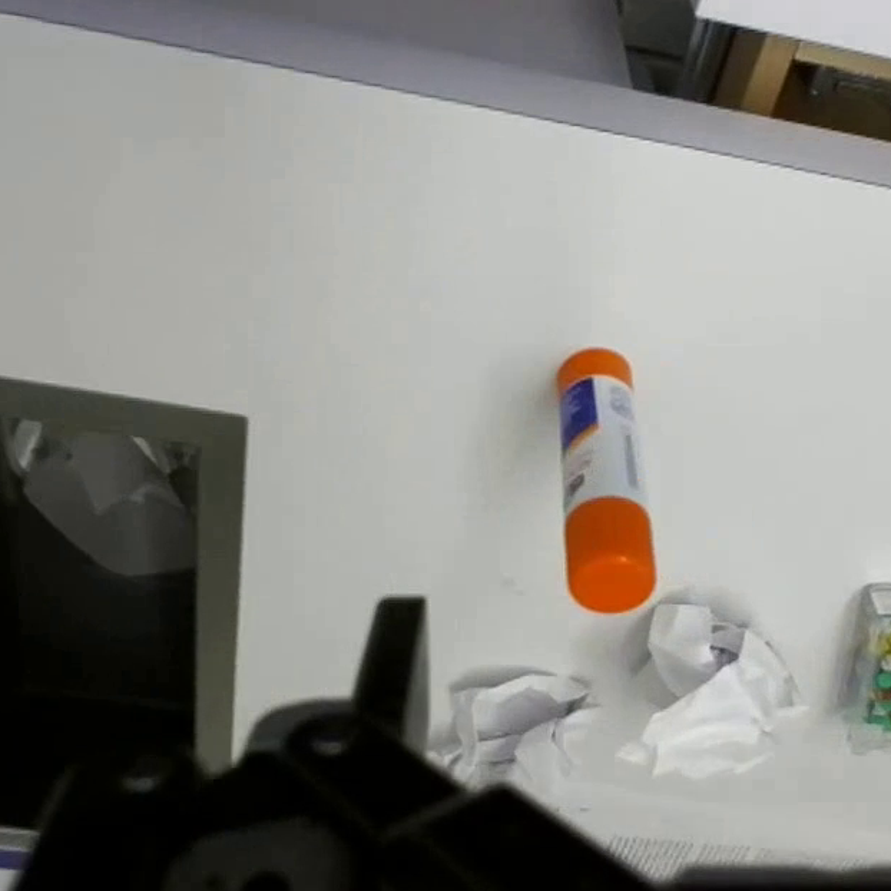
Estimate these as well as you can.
Any idea how wide the glue stick is? Use inches. Number only.
=> 1
